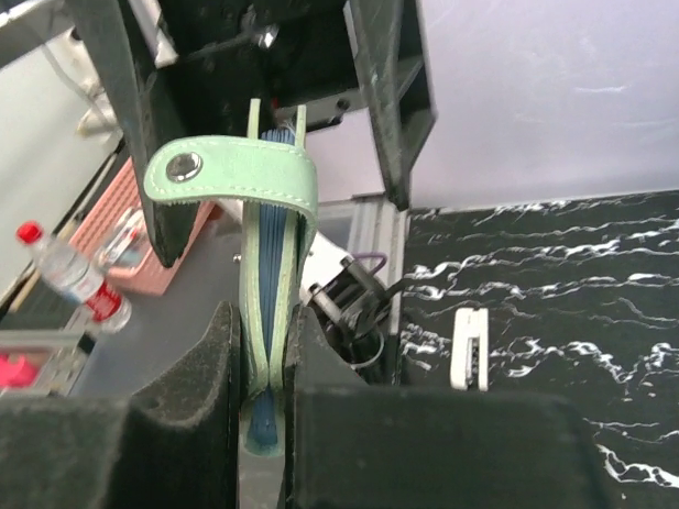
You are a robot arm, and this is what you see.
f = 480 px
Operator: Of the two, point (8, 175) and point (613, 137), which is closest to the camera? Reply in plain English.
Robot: Going with point (613, 137).
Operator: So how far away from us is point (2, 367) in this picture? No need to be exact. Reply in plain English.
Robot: The camera is 77 centimeters from point (2, 367).
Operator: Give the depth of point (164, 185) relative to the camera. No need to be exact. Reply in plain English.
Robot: Somewhere near 12 centimeters.
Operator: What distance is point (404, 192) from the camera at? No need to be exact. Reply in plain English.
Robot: It's roughly 14 centimeters from the lens.
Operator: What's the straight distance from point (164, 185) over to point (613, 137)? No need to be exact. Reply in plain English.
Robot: About 72 centimeters, straight-line.
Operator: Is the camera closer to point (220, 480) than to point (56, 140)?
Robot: Yes
